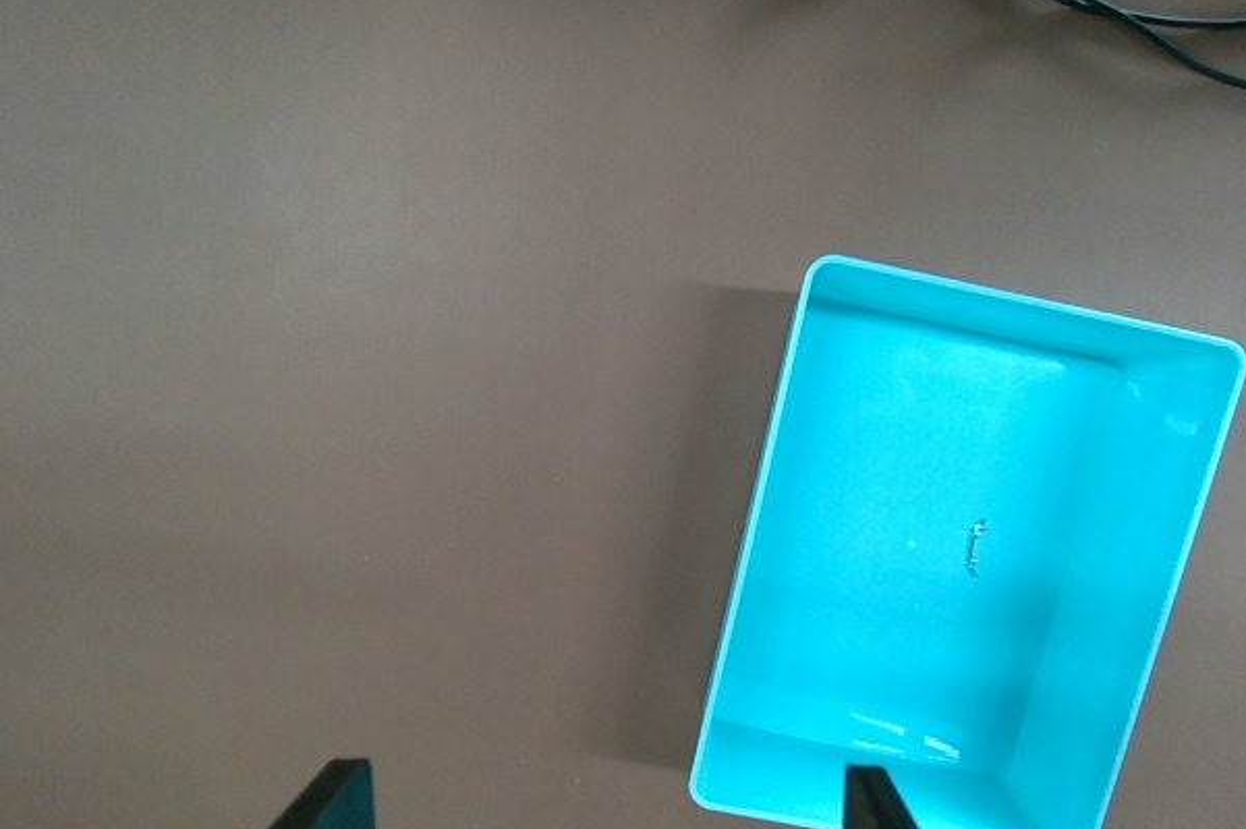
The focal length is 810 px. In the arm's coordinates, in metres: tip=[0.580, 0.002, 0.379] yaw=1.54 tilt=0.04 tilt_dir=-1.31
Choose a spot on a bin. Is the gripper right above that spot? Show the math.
Bin: pixel (965, 570)
Spot straight below the gripper: (666, 506)
Gap right in the picture ≈ 0.204 m
Gap up in the picture ≈ -0.047 m
Picture right, in the arm's axes = (cos(yaw), sin(yaw)) = (cos(1.54), sin(1.54)) = (0.031, 1.000)
Picture up, in the arm's axes = (-sin(yaw), cos(yaw)) = (-1.000, 0.031)
Move = gap right × picture right + gap up × picture up = 0.204 × (0.031, 1.000) + (-0.047) × (-1.000, 0.031) = (0.053, 0.203) m
Goal = tip + move = (0.580, 0.002) + (0.053, 0.203) = (0.633, 0.205) m
Length of the move = √(0.053² + 0.203²) = 0.210 m
Lined up (within 0.02 m)? 0.210 ≥ 0.02, so no
